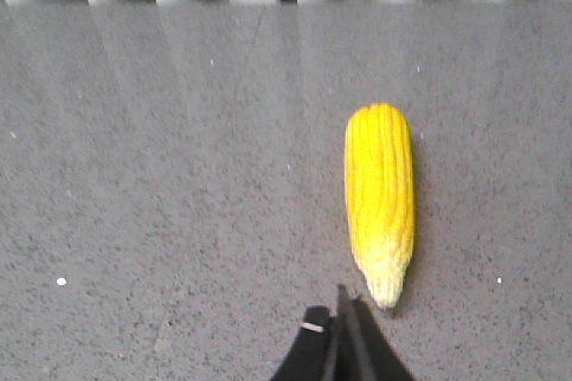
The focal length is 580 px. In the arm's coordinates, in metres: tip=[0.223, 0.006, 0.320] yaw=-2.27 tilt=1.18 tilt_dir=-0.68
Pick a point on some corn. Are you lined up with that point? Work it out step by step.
Corn: pixel (378, 147)
Where the gripper would land if lowered straight down: below the picture
Gap right in the picture ~ 0.022 m
Gap up in the picture ~ 0.269 m
Picture right, in the arm's axes = (cos(yaw), sin(yaw)) = (cos(-2.27), sin(-2.27)) = (-0.644, -0.765)
Picture up, in the arm's axes = (-sin(yaw), cos(yaw)) = (0.765, -0.644)
Move = gap right * picture right + gap up * picture up = 0.022 * (-0.644, -0.765) + 0.269 * (0.765, -0.644) = (0.192, -0.190) m
Goal = tip + move = (0.223, 0.006) + (0.192, -0.190) = (0.415, -0.184) m
Distance to move = sqrt(0.192**2 + (-0.190)**2) = 0.270 m
Lined up (within 0.02 m)? 0.270 >= 0.02, so no
